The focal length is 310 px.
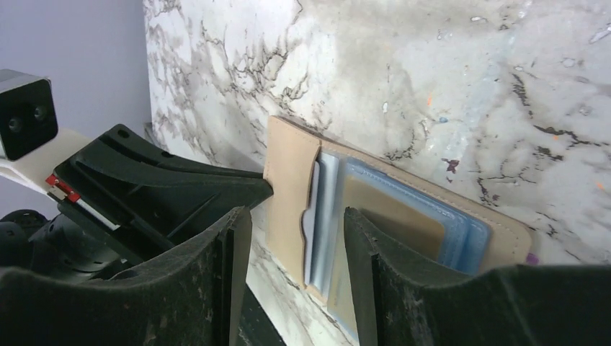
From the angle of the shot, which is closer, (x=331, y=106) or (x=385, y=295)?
(x=385, y=295)

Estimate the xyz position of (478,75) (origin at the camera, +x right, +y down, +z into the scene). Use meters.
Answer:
(0.057, -0.033, 0.104)

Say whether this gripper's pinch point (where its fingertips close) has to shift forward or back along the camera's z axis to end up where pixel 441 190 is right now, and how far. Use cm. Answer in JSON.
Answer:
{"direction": "back", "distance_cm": 2.7}

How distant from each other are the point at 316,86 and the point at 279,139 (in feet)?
0.153

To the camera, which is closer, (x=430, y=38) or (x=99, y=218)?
(x=430, y=38)

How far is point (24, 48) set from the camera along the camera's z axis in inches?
17.65

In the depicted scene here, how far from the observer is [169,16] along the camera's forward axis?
14.31 inches

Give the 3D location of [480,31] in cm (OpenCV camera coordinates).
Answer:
(5.7, -4.7, 10.1)

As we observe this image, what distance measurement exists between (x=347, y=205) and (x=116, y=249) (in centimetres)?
15.4

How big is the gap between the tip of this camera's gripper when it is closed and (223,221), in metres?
0.040

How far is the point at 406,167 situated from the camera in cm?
13.4

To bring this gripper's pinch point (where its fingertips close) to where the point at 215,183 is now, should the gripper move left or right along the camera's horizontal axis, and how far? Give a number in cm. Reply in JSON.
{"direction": "left", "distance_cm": 5.6}

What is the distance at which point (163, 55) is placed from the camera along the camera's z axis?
41.3 cm

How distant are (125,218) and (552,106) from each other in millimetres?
220

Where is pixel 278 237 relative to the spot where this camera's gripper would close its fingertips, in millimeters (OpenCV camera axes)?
(-16, 26, 77)

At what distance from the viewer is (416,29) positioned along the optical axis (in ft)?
0.390

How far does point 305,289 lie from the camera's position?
212 millimetres

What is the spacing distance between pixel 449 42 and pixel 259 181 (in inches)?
5.71

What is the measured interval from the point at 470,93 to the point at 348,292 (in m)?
0.119

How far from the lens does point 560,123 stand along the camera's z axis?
89 millimetres

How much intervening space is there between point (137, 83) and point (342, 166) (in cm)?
52.9

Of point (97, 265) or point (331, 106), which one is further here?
point (97, 265)

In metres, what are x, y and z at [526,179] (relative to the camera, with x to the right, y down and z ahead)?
(0.069, 0.001, 0.098)

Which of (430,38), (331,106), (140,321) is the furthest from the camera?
(331,106)

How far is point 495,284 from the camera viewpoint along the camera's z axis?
0.111 feet

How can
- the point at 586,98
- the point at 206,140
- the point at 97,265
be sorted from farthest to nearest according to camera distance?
the point at 206,140 → the point at 97,265 → the point at 586,98

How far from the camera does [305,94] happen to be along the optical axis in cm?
18.1
